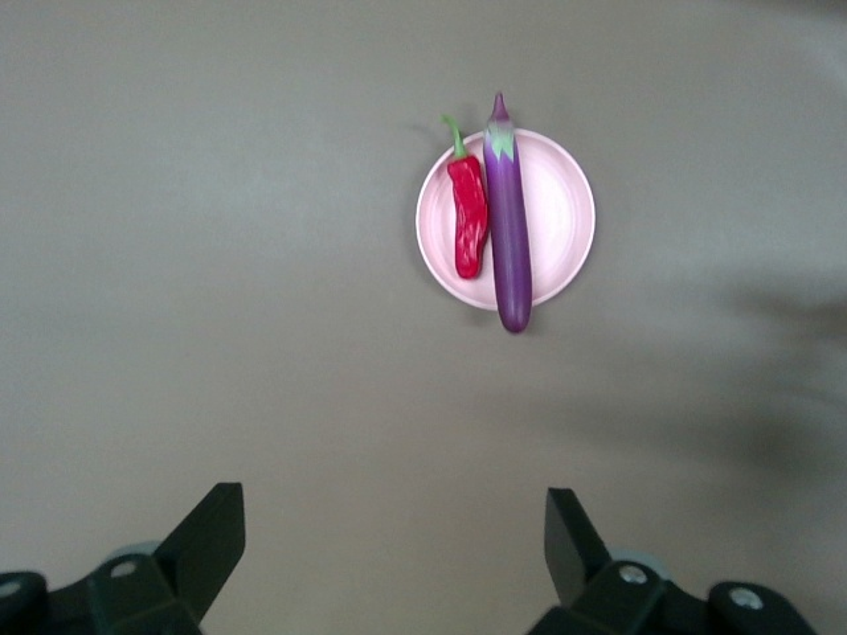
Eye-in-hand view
Input: Horizontally speaking, is the red chili pepper right of the tool tip? (Y/N)
Output: Y
Input: Could you estimate how far the eggplant is from the fingertips of the gripper? No need to be exact.
Output: 42 cm
Input: Is the red chili pepper still farther away than 60 cm along the line the tool tip is pointing? (Y/N)
Output: N
Input: How far above or below the gripper's pointing line does the red chili pepper sit in the in-hand camera? No need to be exact.
Output: 19 cm up
